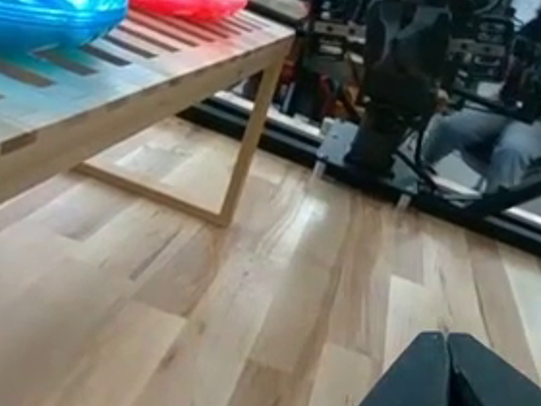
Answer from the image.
What distance is the spot at pixel column 321, row 180 from the camera at?
a: 29 inches
b: 19 inches
c: 45 inches

a: 29 inches

How big is the depth gap between the spot at pixel column 174, row 260 and the spot at pixel column 495, row 374?
a: 24 inches
b: 11 inches
c: 16 inches

c: 16 inches

depth of the spot at pixel column 35, row 101
a: 2 inches
b: 4 inches
c: 8 inches

c: 8 inches

How far does the camera sit from the spot at pixel column 184, row 399?
a: 9 inches
b: 6 inches
c: 14 inches
d: 22 inches

c: 14 inches

Kindly provide the distance between the spot at pixel column 184, row 399 and the spot at pixel column 16, row 333.
a: 4 inches
b: 8 inches

a: 4 inches

Now find how far the spot at pixel column 495, row 374 is from the spot at pixel column 174, row 260.
a: 31 inches
b: 16 inches

b: 16 inches

